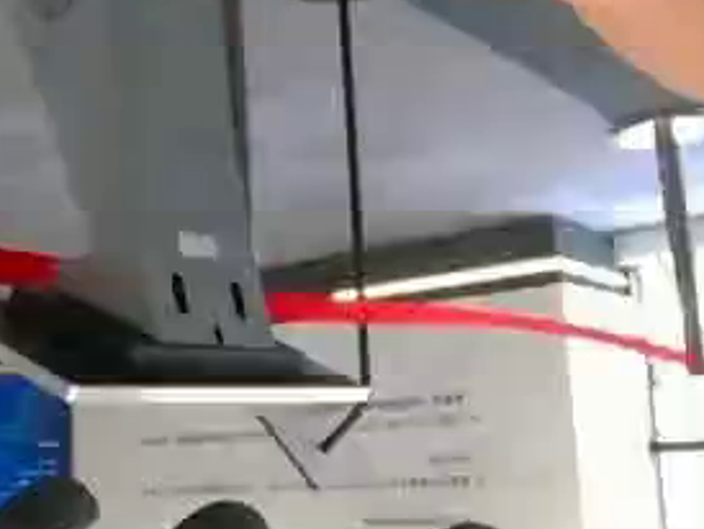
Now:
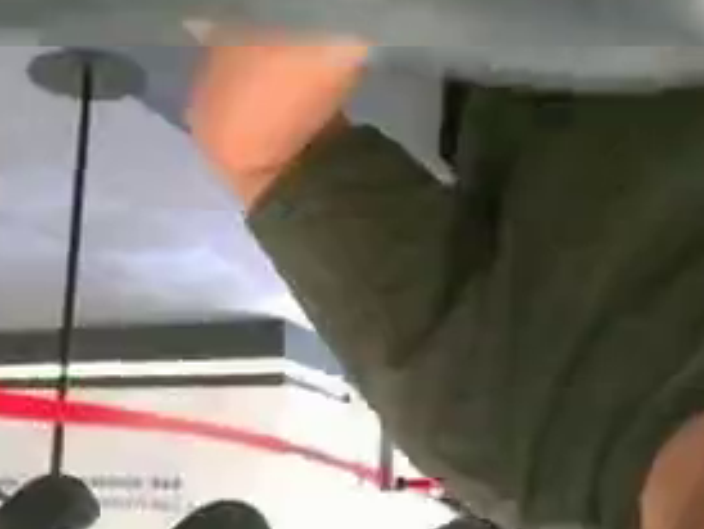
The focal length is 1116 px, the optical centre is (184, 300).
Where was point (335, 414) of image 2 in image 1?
[621, 305]
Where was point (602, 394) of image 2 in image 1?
out of view
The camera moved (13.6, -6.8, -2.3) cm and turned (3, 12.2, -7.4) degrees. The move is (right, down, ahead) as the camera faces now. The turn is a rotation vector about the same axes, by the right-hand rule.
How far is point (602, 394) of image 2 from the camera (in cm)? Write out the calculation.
In image 1: out of view, so can't triangulate
Depth ≈ 72.9 cm
